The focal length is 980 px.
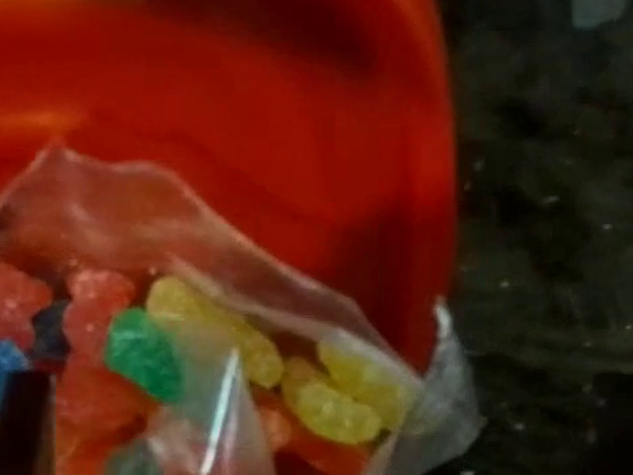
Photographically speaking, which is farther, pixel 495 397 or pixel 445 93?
pixel 495 397

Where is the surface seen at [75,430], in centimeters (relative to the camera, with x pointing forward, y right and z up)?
(17.4, -4.4, -3.5)

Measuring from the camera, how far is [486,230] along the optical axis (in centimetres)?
18.9

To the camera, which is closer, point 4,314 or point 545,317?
point 4,314

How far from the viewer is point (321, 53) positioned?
0.504 feet

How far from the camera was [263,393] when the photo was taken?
0.596 feet

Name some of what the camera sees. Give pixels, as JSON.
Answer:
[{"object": "open clear plastic bag", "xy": [121, 207]}]

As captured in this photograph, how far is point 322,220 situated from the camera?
177mm

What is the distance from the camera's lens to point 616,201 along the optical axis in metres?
0.185

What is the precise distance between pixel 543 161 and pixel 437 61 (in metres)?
0.036

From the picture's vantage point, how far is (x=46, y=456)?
134 millimetres

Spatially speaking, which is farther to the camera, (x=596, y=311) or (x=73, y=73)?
(x=596, y=311)

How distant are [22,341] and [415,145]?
0.255ft

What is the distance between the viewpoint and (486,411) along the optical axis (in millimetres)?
227

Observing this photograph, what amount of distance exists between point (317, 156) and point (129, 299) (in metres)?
0.042

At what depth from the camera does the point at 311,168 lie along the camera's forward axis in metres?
0.170

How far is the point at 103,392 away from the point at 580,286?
0.304 feet

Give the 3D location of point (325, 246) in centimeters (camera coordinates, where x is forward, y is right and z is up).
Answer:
(18.0, 0.1, -0.2)
